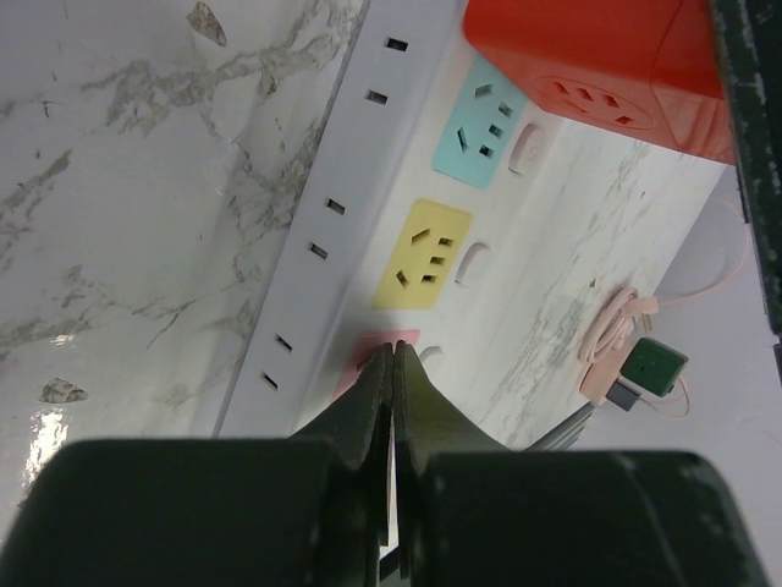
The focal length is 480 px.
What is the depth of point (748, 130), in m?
0.06
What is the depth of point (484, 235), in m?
0.16
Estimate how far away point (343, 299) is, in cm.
12.6
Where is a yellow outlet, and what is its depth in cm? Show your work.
Pixel: (435, 229)
Opposite edges: (401, 308), (445, 206)
Size in pixels = √((445 - 401)² + (308 - 206)²) = 111 px
Actual size ≈ 3.3 cm
Distance = focal length · actual size / size in pixels = 480 · 3.3 / 111 = 14.3 cm
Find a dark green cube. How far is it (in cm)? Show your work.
Pixel: (653, 366)
Opposite edges: (642, 386), (664, 345)
Size in pixels = √((664 - 642)² + (386 - 345)²) = 47 px
Actual size ≈ 5.8 cm
Distance = focal length · actual size / size in pixels = 480 · 5.8 / 47 = 59.2 cm
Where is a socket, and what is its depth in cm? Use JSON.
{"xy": [482, 122], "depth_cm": 13.2}
